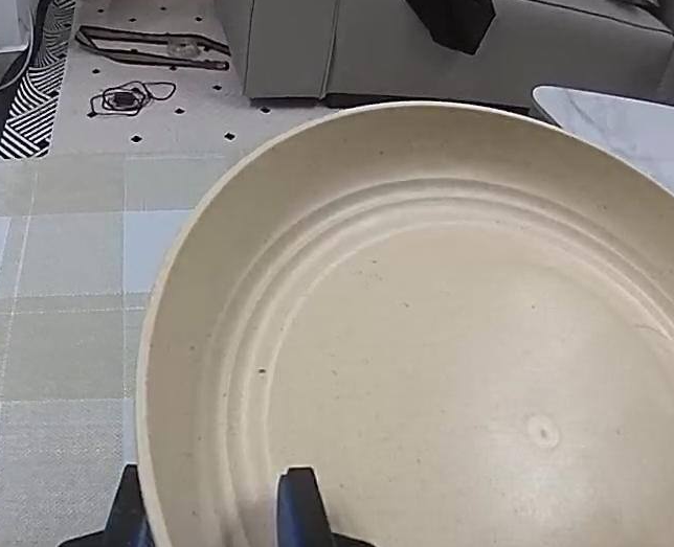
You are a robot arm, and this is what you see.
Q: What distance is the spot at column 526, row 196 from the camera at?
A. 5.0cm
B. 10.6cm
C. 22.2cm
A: C
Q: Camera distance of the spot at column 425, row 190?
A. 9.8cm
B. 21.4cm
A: B
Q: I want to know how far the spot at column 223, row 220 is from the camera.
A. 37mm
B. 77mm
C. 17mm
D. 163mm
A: D
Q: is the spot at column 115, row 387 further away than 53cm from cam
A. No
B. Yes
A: A
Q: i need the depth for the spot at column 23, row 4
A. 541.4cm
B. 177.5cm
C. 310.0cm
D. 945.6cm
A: B
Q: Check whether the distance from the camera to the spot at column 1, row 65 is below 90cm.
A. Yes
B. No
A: B
